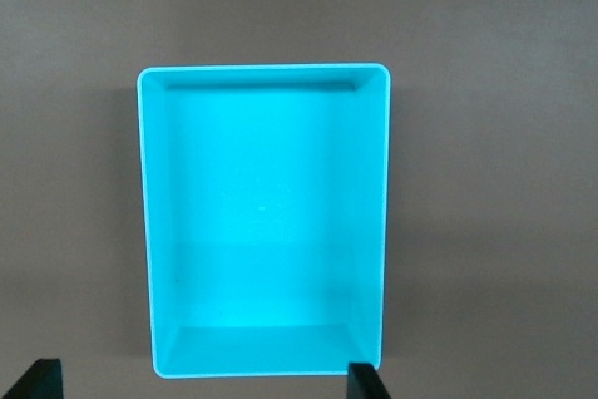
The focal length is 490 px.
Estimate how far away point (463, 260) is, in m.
0.588
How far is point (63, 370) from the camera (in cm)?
61.1
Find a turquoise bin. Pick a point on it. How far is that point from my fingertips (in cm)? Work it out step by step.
Where the fingertips would meet: at (209, 373), depth: about 16.4 cm
Turquoise bin: at (265, 157), depth: about 56.5 cm
Forward = object depth - fingertip depth = 56.5 - 16.4 = 40.1 cm
Right of the fingertips: about 3.8 cm
Down from the fingertips: about -10.5 cm
Total distance = sqrt(forward^2 + right^2 + down^2) = sqrt(40.1^2 + 3.8^2 + (-10.5)^2) = 41.6 cm
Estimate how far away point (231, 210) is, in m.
0.574
